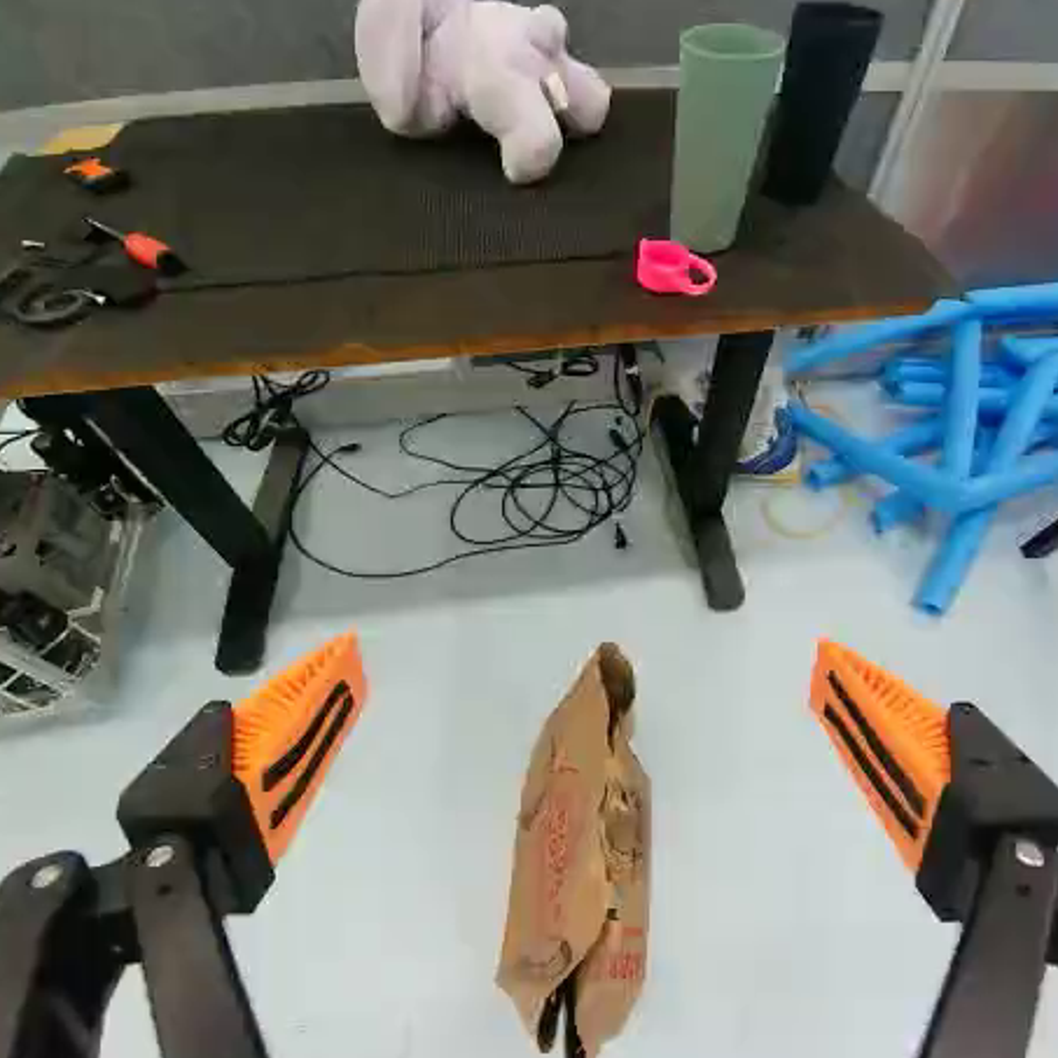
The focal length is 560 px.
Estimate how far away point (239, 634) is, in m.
0.993
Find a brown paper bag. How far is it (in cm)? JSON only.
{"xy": [580, 874], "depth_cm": 55.9}
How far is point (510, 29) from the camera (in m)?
0.630
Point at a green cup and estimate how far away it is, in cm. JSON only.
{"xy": [732, 61], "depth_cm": 45.1}
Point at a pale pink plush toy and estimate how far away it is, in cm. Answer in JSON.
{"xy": [444, 50], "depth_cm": 65.3}
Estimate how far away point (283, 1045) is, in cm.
69.7
